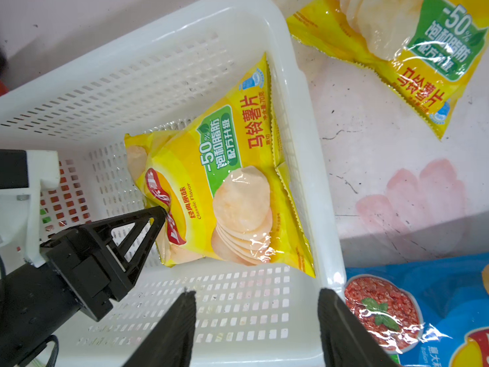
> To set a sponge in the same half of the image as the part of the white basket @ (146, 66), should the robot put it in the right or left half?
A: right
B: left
B: left
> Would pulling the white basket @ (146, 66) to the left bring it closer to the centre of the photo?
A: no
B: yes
A: no
